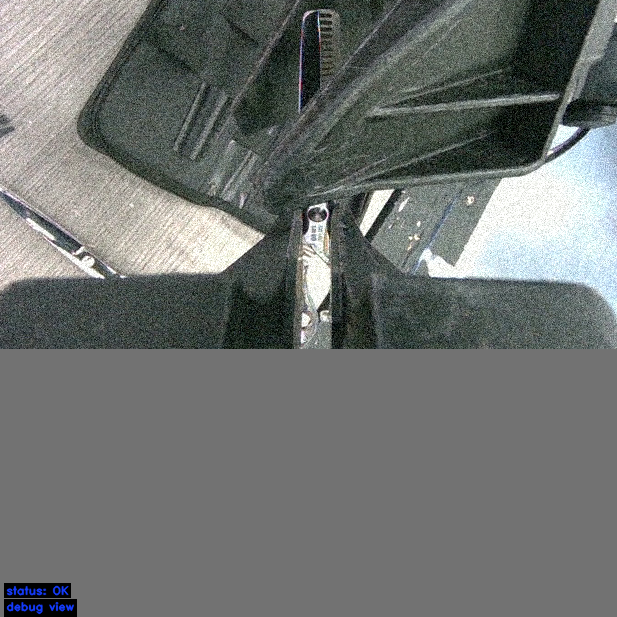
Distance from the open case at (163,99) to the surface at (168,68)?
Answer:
0.8 inches
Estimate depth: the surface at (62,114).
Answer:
9.9 inches
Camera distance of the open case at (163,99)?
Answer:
10.5 inches
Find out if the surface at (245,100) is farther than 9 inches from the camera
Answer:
no
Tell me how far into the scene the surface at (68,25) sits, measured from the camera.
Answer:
9.9 inches
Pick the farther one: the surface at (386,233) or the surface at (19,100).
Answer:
the surface at (386,233)
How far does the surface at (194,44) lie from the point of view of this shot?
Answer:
10.6 inches
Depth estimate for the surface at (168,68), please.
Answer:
10.5 inches
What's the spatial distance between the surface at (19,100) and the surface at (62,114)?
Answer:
0.9 inches
